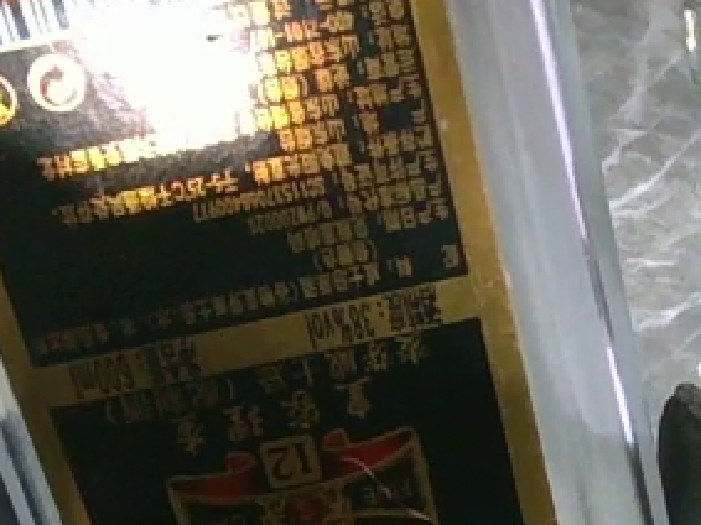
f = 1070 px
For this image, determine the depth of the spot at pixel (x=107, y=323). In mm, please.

107 millimeters

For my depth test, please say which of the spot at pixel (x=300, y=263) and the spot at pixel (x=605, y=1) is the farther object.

the spot at pixel (x=605, y=1)

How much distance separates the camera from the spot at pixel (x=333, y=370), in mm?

110 millimeters

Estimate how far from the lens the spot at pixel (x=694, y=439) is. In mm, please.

128 millimeters

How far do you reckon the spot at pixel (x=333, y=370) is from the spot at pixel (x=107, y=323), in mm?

23 millimeters

